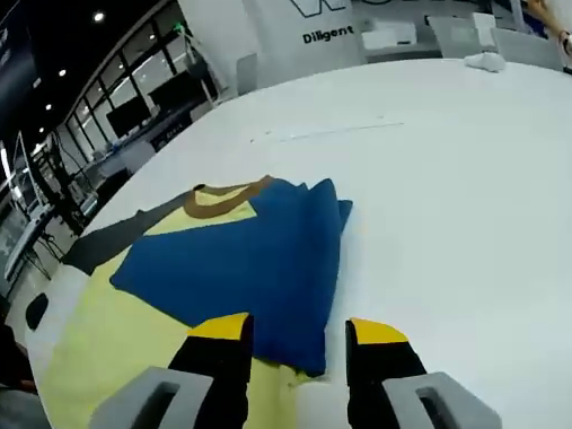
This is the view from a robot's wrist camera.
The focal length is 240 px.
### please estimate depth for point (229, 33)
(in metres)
around 1.828 metres

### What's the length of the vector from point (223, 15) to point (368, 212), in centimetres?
around 257.5 centimetres

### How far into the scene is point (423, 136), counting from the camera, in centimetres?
around 25.4 centimetres

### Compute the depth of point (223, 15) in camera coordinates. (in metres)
around 1.694 metres

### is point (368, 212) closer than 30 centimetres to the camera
yes

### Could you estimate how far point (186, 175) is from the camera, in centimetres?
around 42.3 centimetres

